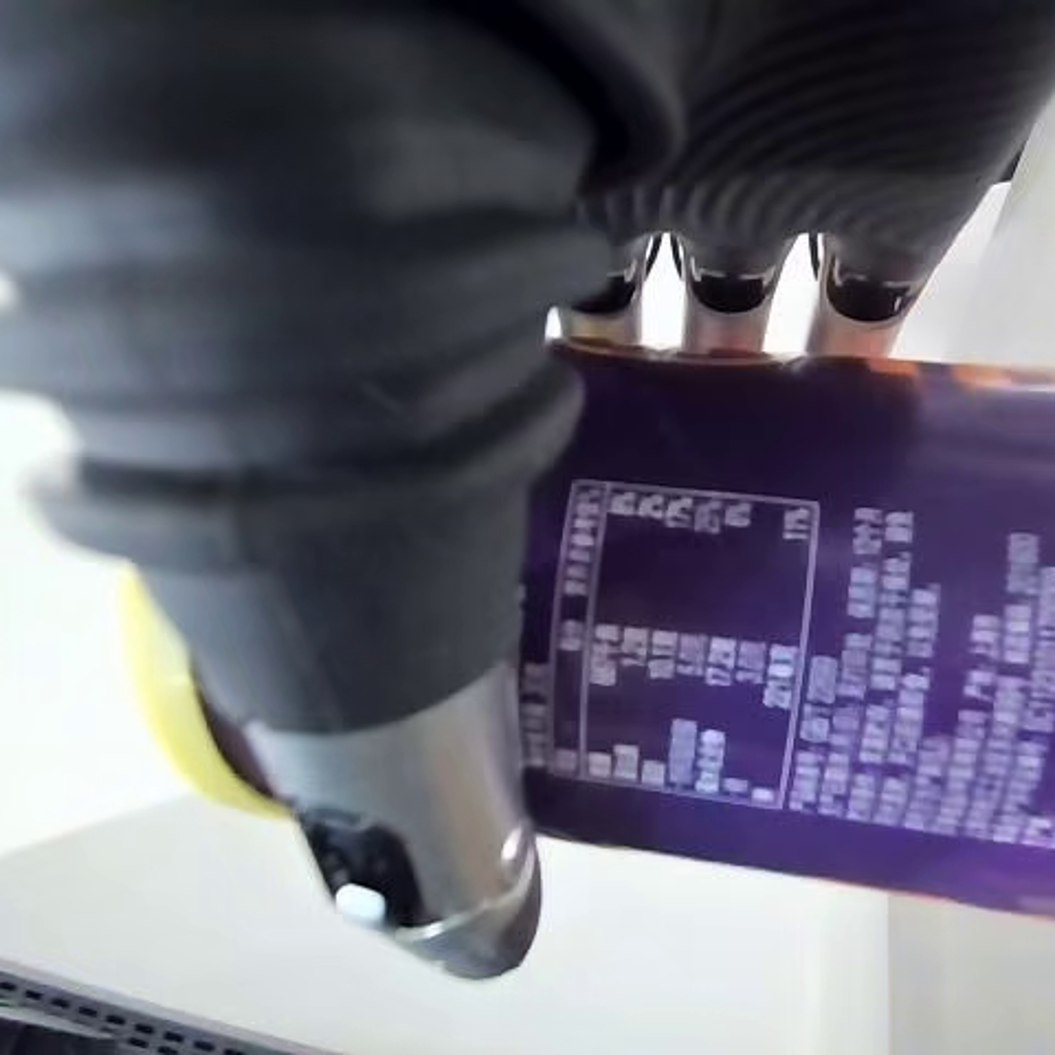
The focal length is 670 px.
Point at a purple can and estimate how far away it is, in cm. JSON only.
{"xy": [944, 631], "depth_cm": 7.7}
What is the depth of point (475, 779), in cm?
7.0
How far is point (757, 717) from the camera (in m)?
0.080
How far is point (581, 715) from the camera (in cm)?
8.4
